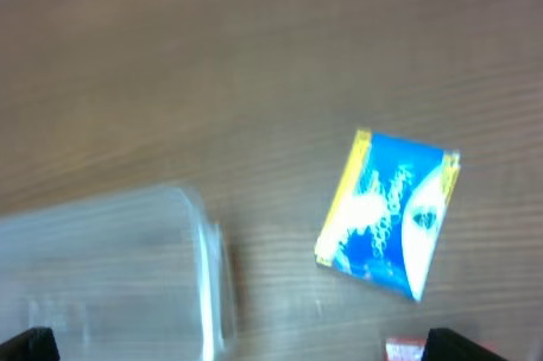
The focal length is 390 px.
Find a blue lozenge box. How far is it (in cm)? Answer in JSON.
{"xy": [378, 235], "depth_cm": 29.7}
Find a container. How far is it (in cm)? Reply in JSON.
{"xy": [101, 268], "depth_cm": 38.2}
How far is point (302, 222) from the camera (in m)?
0.344
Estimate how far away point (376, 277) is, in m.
0.291
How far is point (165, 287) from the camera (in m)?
0.360
